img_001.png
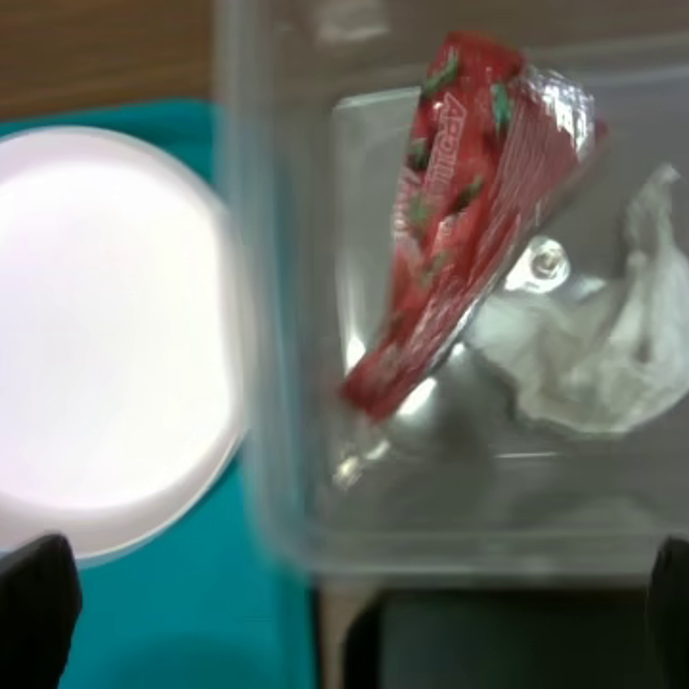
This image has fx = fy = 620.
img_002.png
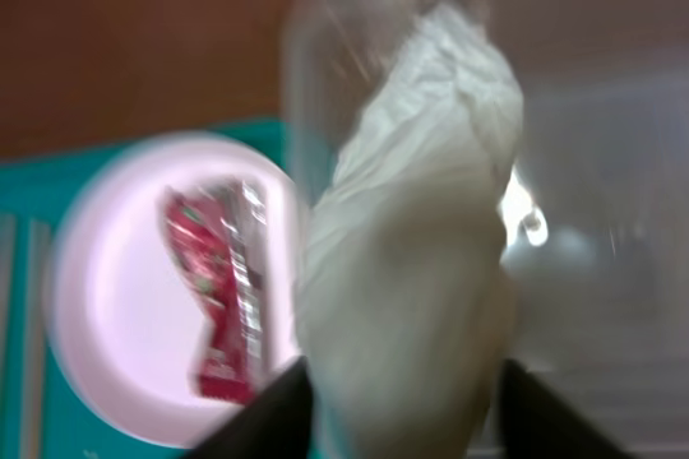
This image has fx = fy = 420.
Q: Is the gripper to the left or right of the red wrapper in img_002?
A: right
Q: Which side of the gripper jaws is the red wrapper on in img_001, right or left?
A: right
